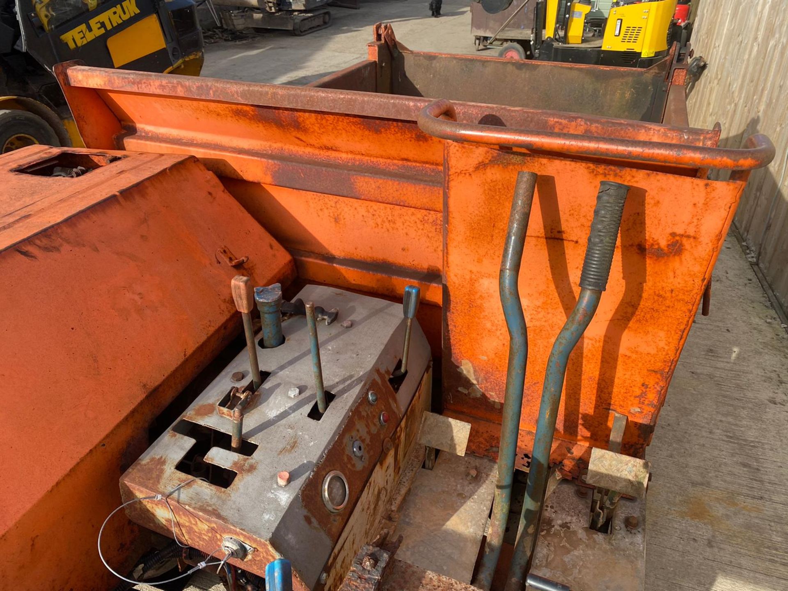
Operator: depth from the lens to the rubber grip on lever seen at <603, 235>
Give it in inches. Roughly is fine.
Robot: I'd say 32 in.
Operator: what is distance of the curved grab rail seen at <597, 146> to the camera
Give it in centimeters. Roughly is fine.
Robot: 78 cm, roughly.
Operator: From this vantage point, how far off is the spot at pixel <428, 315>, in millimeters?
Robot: It's about 1206 mm away.
